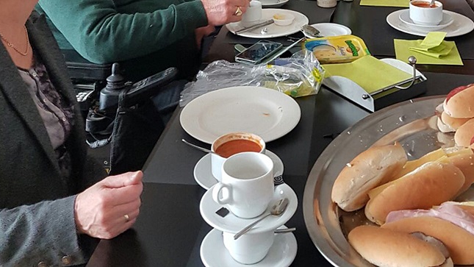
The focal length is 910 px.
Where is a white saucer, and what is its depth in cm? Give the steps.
Position in the image: (241, 223)
Edges: (201, 215), (297, 206)
Span in pixels = sqrt((297 - 201)**2 + (215 - 206)**2) = 96 px
Physical span ~ 14.7 cm
Depth = focal length * physical span / span in pixels = 910 * 14.7 / 96 = 139.3 cm
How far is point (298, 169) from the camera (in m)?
1.62
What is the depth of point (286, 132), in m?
1.71
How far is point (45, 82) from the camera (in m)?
1.87
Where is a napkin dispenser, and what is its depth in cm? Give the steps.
Position in the image: (383, 93)
Edges: (325, 86), (426, 84)
Span in pixels = sqrt((426 - 325)**2 + (86 - 84)**2) = 101 px
Physical span ~ 20.6 cm
Depth = focal length * physical span / span in pixels = 910 * 20.6 / 101 = 185.6 cm
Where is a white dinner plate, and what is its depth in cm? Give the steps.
Position in the image: (240, 114)
Edges: (180, 117), (299, 111)
Span in pixels = sqrt((299 - 180)**2 + (117 - 111)**2) = 119 px
Physical span ~ 23.4 cm
Depth = focal length * physical span / span in pixels = 910 * 23.4 / 119 = 178.9 cm
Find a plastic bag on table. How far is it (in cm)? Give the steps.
Position in the image: (259, 76)
Edges: (184, 87), (322, 71)
Span in pixels = sqrt((322 - 184)**2 + (87 - 71)**2) = 139 px
Physical span ~ 29.7 cm
Depth = focal length * physical span / span in pixels = 910 * 29.7 / 139 = 194.4 cm
